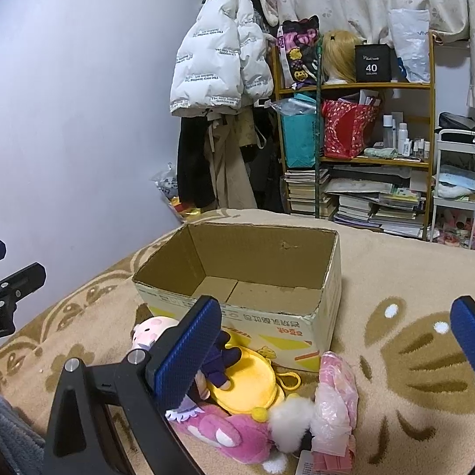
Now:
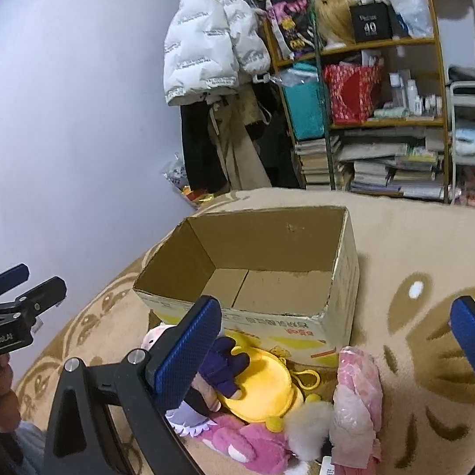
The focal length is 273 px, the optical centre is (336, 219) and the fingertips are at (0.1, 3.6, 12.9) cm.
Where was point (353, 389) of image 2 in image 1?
[333, 387]
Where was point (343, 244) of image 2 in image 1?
[332, 262]
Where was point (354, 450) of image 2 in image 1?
[333, 439]
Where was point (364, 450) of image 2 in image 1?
[342, 441]
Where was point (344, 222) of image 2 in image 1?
[335, 244]
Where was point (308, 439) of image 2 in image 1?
[290, 429]
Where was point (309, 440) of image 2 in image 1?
[290, 431]
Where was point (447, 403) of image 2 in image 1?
[416, 409]
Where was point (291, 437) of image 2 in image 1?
[274, 428]
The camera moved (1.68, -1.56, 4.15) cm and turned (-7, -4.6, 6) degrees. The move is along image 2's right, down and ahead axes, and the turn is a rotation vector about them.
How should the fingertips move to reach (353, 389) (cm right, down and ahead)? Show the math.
Match in image 1: (333, 387)
Lens distortion: large, but it mostly cancels out here
With the camera's turn undone = (333, 387) rotated by (7, 4.6, -6) degrees = (369, 343)
Disparity in y = 343 - 389 = -46 px
Pixels from centre = 343 - 219 = 124 px
Depth = (focal length * move down - pixels from centre * move ahead) / disparity = (273 * (-1.56) - 124 * 4.15) / (-46) = (-425.88 - 514.6) / (-46) = -940.48 / (-46) = 20.4 cm
Right of the camera ≈ 1.5 cm
Down from the camera ≈ 14.8 cm
Offset = (right, down, depth) - fingertips = (1.5, 14.8, 20.4) - (0.1, 3.6, 12.9) = (1.4, 11.2, 7.5) cm
Would closing now pinch that exact spot? no
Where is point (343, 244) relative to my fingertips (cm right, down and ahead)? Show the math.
Match in image 1: (332, 262)
Lens distortion: small
With the camera's turn undone = (332, 262) rotated by (7, 4.6, -6) degrees = (357, 227)
Disparity in y = 227 - 244 = -17 px
Pixels from centre = 227 - 219 = 8 px
Depth = (focal length * move down - pixels from centre * move ahead) / disparity = (273 * (-1.56) - 8 * 4.15) / (-17) = (-425.88 - 33.2) / (-17) = -459.08 / (-17) = 27.0 cm
Right of the camera = (x - centre x) * depth / focal length = (343 - 336) * 27.0 / 273 = 0.7 cm
Down from the camera = (y - centre y) * depth / focal length = (244 - 219) * 27.0 / 273 = 2.5 cm
Offset = (right, down, depth) - fingertips = (0.7, 2.5, 27.0) - (0.1, 3.6, 12.9) = (0.6, -1.1, 14.1) cm
Would closing now pinch that exact spot? no
